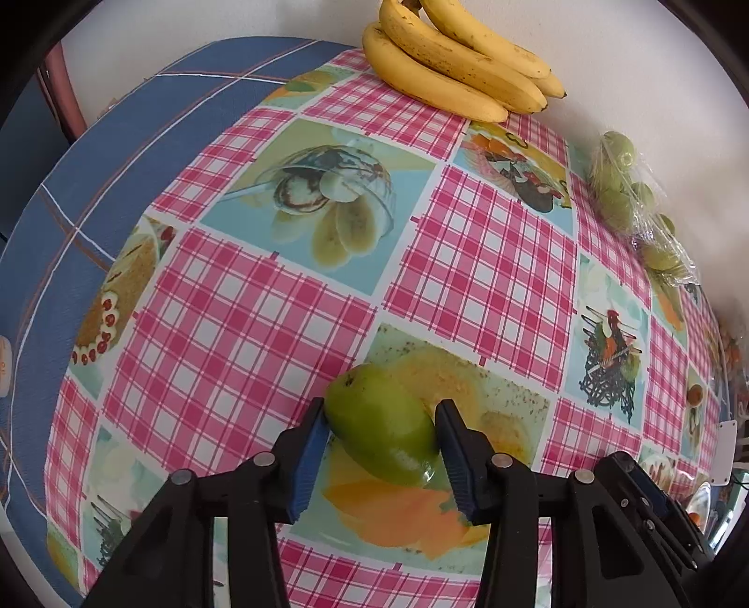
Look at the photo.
**Question:** Say the depth of the green pear-shaped fruit. [millimeters] Roughly is fine. Just the number.
**Answer:** 96

**Question:** Not the length, the width: how wide is the green pear-shaped fruit? [millimeters] Roughly is fine. Just the number.
**Answer:** 34

